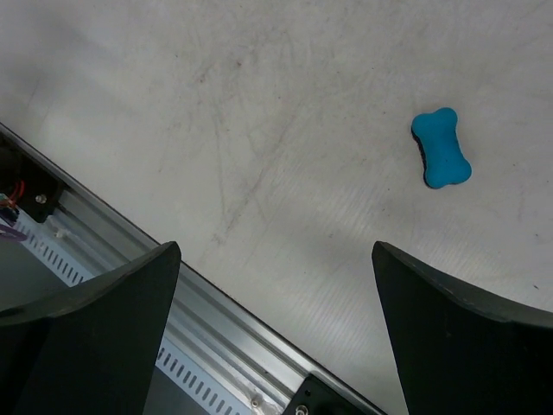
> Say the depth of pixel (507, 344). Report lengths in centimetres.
approx. 6.2 centimetres
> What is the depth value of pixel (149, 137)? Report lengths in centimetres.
approx. 43.8 centimetres
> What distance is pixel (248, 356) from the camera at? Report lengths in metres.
approx. 0.382 metres
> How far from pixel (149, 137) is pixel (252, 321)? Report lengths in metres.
approx. 0.267 metres
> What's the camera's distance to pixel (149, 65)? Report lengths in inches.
approx. 17.4 inches
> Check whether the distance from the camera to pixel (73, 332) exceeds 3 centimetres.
yep
